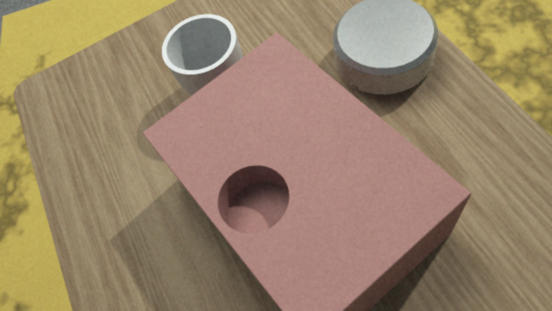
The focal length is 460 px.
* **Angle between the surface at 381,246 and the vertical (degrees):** 90
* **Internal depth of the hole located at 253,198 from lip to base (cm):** 2.4
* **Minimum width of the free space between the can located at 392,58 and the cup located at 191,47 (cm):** 7.7
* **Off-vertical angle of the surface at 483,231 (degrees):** 90
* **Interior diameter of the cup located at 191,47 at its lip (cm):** 5.4
